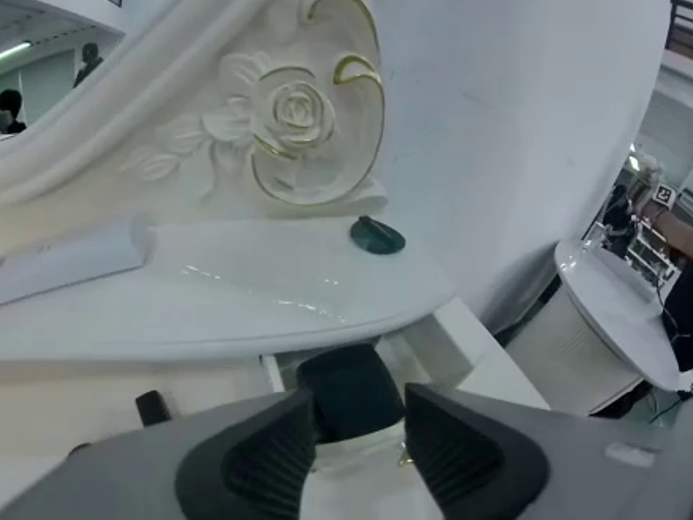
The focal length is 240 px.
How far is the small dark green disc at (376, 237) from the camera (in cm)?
22.7
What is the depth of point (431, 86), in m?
0.222
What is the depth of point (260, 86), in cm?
13.7
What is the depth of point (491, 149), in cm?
31.9
